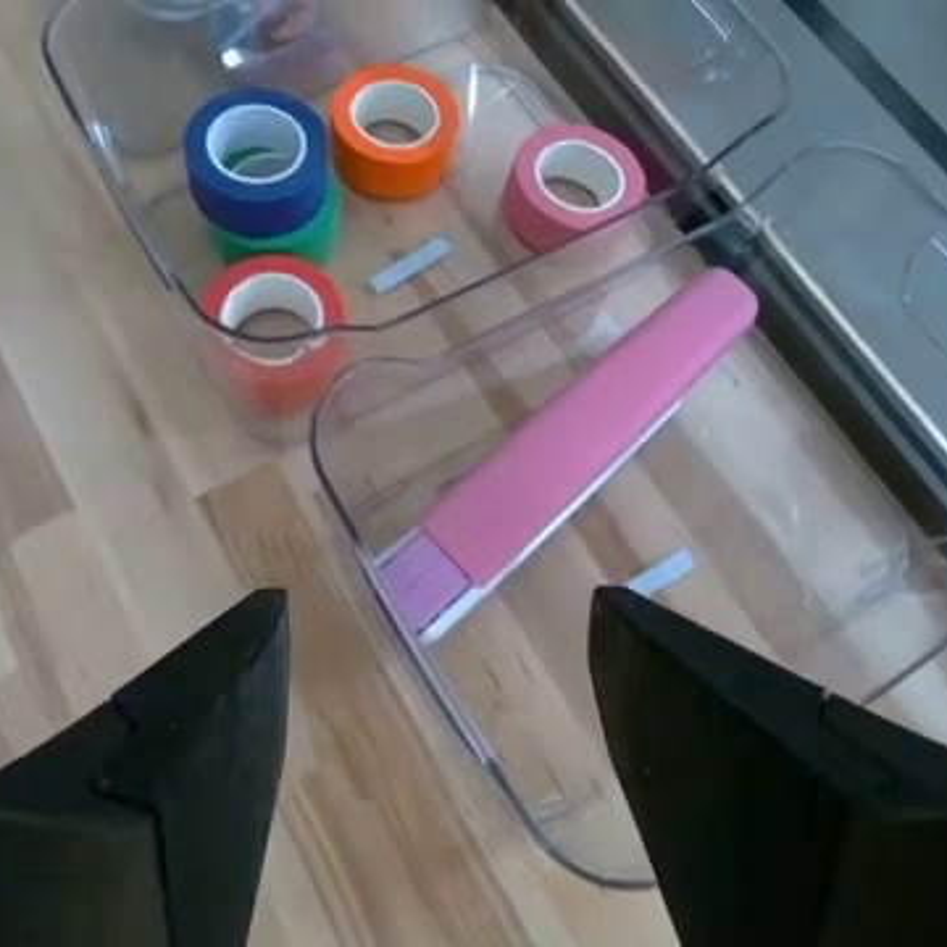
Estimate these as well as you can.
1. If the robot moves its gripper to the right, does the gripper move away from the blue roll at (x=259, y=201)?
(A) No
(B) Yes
B
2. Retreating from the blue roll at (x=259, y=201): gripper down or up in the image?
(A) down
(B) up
A
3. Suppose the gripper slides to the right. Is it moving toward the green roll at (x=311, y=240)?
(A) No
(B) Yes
A
